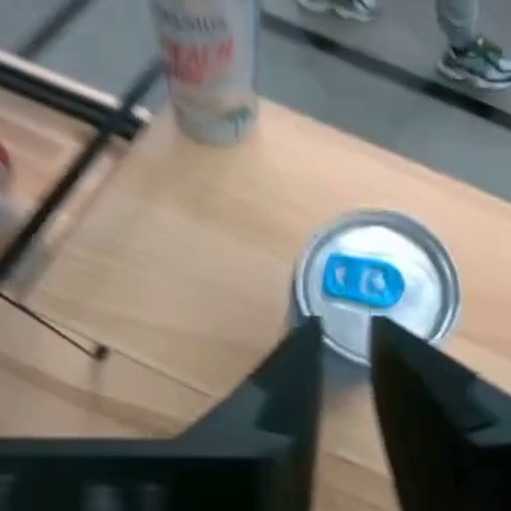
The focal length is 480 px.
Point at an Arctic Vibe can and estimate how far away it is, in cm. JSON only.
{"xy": [206, 28], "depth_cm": 23.0}
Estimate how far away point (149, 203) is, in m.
0.296
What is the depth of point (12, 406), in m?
0.376
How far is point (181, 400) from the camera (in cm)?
39.1
